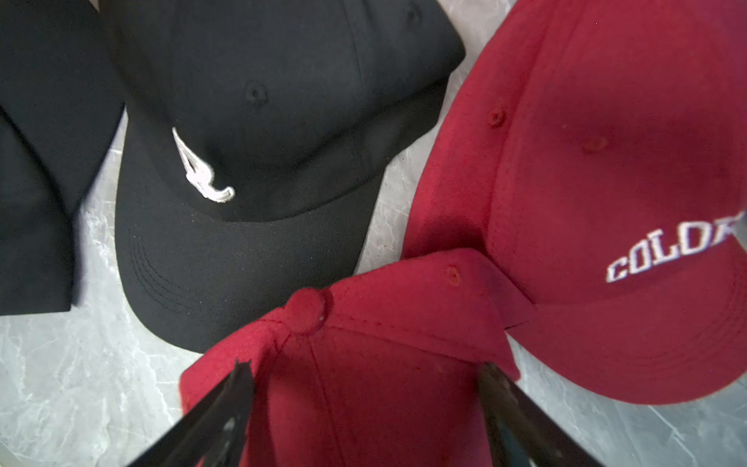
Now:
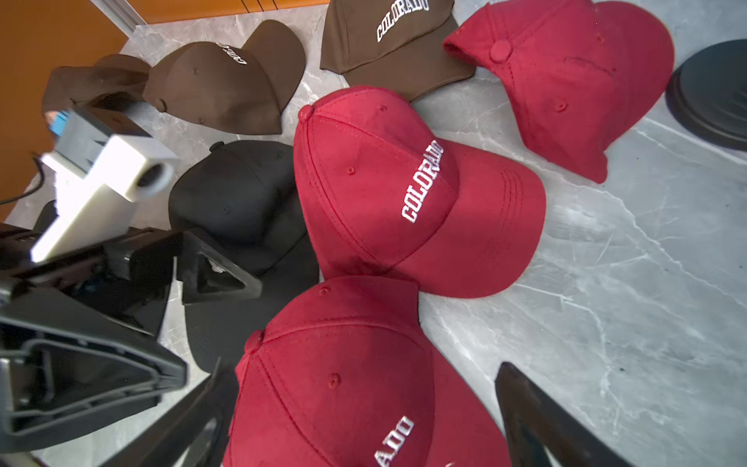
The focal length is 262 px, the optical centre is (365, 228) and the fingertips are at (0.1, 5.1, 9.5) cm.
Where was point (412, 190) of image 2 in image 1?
[656, 240]
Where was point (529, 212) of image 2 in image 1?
[740, 347]
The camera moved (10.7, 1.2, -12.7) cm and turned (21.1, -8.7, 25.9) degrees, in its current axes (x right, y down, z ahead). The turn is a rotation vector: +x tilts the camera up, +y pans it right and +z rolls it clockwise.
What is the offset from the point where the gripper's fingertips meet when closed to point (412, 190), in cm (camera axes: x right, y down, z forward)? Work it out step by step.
Same point in image 1: (656, 240)
Lens distortion: small
Corrected for the turn = (656, 240) rotated by (-21.1, 8.7, -25.9) degrees = (750, 181)
Shift in x = 750 - 412 = 338 px
Pixels from centre = 750 - 365 = 385 px
Depth = (focal length * move right - pixels from centre * move ahead) / shift = (262 * 10.7 - 385 * (-12.7)) / 338 = (2803.4 - (-4889.5)) / 338 = 7692.9 / 338 = 22.8 cm
Right of the camera: about 4.1 cm
Down from the camera: about -3.0 cm
Offset = (right, down, depth) - fingertips = (4.1, -3.0, 22.8) - (0.1, 5.1, 9.5) = (4.0, -8.1, 13.3) cm
If I closed now, would that point be between the fingertips? no
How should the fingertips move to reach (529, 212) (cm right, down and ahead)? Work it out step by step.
Same point in image 1: (740, 347)
Lens distortion: small
Corrected for the turn = (740, 347) rotated by (-21.1, 8.7, -25.9) degrees = (1029, 246)
Shift in x = 1029 - 529 = 500 px
Pixels from centre = 1029 - 365 = 664 px
Depth = (focal length * move right - pixels from centre * move ahead) / shift = (262 * 10.7 - 664 * (-12.7)) / 500 = (2803.4 - (-8432.8)) / 500 = 11236.2 / 500 = 22.5 cm
Right of the camera = (x - centre x) * depth / focal length = (529 - 365) * 22.5 / 262 = 14.1 cm
Down from the camera = (y - centre y) * depth / focal length = (212 - 228) * 22.5 / 262 = -1.4 cm
Offset = (right, down, depth) - fingertips = (14.1, -1.4, 22.5) - (0.1, 5.1, 9.5) = (14.0, -6.5, 13.0) cm
If I closed now, would that point be between the fingertips? no
